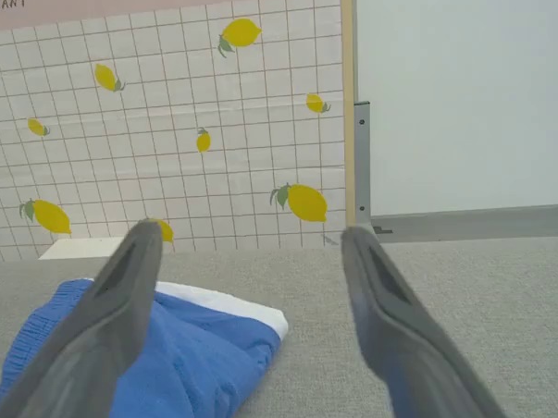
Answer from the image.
Question: how far apart the spot at [468, 262] and the spot at [280, 360]
1) 211 mm 2) 852 mm 3) 105 mm 4) 424 mm
Answer: 1

Question: What depth does the camera see the spot at [446, 178] at?
1) 1127 mm 2) 657 mm
Answer: 1

Question: Is the spot at [316, 6] at a shallower depth than the spot at [280, 360]?
1) No 2) Yes
Answer: 1

